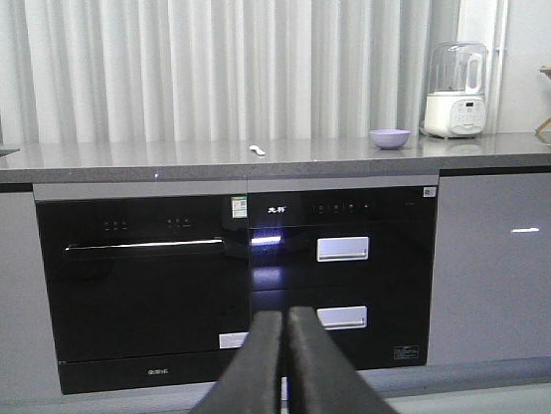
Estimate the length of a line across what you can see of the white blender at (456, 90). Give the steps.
True span ~ 21.0 cm
Edge pixels: (429, 90), (483, 90)
Span in pixels = 483 - 429 = 54 px
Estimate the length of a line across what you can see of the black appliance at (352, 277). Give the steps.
True span ~ 58.2 cm
Edge pixels: (250, 280), (431, 276)
Span in pixels = sqrt((431 - 250)**2 + (280 - 276)**2) = 181 px
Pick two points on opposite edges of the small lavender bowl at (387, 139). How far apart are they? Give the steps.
True span ~ 11.1 cm
Edge pixels: (372, 139), (407, 139)
Span in pixels = 407 - 372 = 35 px
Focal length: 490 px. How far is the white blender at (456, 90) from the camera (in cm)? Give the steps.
Distance from the camera = focal length * true span / span in pixels = 490 * 21.0 / 54 = 190.6 cm
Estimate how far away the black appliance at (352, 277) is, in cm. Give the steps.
Distance from the camera = focal length * true span / span in pixels = 490 * 58.2 / 181 = 157.6 cm
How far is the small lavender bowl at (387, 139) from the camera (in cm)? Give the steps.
Distance from the camera = focal length * true span / span in pixels = 490 * 11.1 / 35 = 155.4 cm
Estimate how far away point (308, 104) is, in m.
2.002
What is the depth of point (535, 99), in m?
2.122
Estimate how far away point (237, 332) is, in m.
1.549
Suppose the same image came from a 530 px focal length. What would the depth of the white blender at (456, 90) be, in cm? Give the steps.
Distance from the camera = focal length * true span / span in pixels = 530 * 21.0 / 54 = 206.1 cm
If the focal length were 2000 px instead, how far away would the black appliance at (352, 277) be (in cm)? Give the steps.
Distance from the camera = focal length * true span / span in pixels = 2000 * 58.2 / 181 = 643.1 cm
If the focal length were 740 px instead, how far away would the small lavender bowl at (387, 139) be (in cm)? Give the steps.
Distance from the camera = focal length * true span / span in pixels = 740 * 11.1 / 35 = 234.7 cm
